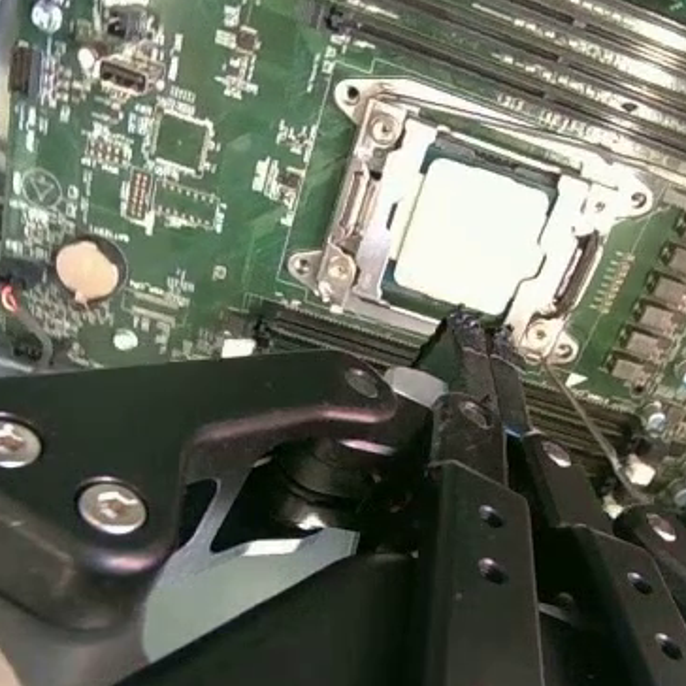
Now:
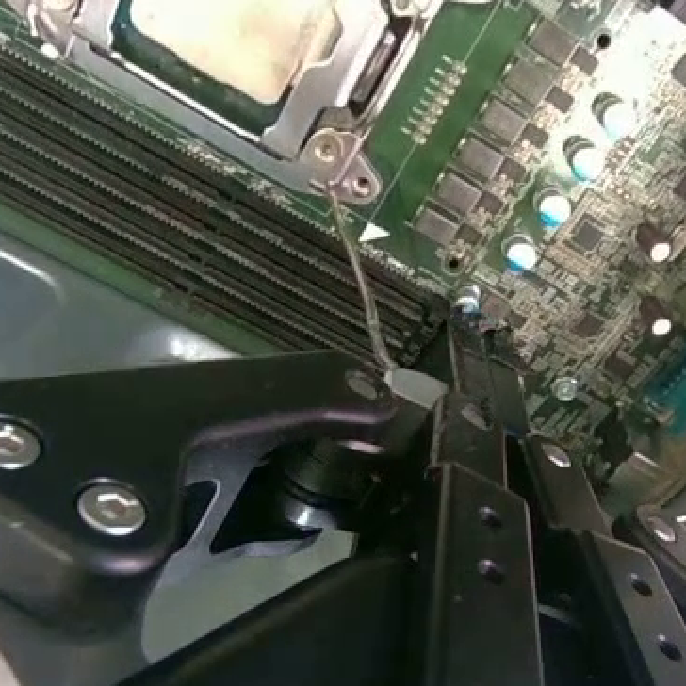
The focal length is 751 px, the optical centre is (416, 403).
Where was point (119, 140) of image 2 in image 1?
[380, 354]
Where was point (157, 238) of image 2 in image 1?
hidden
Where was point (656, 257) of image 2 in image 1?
out of view
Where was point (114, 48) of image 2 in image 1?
[382, 297]
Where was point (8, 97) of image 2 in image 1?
[302, 341]
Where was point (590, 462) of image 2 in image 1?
out of view
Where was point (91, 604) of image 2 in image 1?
on the gripper
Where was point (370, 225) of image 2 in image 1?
[572, 374]
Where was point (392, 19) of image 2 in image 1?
[580, 239]
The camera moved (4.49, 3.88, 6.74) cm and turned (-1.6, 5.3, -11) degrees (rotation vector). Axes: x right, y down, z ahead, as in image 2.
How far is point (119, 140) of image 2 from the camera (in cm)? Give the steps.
Same point in image 1: (380, 354)
Lens distortion: small
With the camera's turn undone = (380, 354) rotated by (1.6, -5.3, 11) degrees = (322, 320)
Parallax in x = 322 - 119 = 203 px
Pixels from centre = 322 - 416 = -94 px
Depth = (focal length * move right - pixels from centre * move ahead) / parallax = (751 * 4.49 - (-94) * 6.74) / 203 = (3371.99 - (-633.56)) / 203 = 4005.55 / 203 = 19.7 cm
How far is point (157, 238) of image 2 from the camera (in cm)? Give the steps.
Same point in image 1: hidden, so can't triangulate
Estimated depth ~ 20.3 cm
